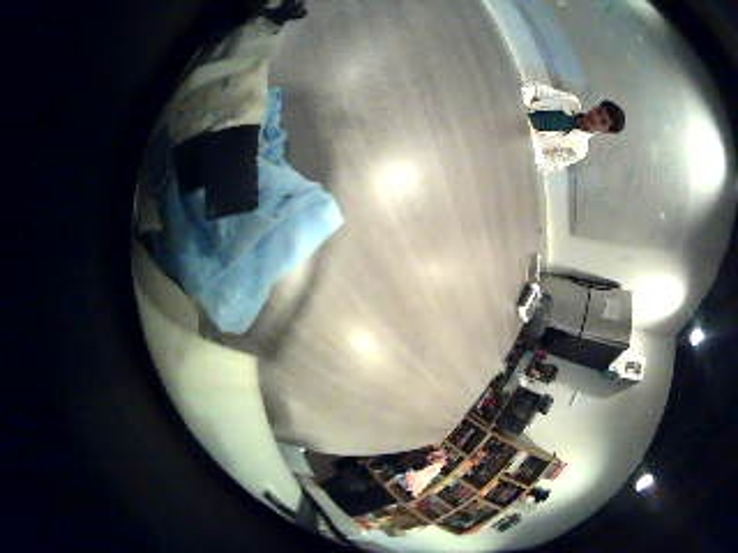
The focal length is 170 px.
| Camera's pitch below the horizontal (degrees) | 63 |
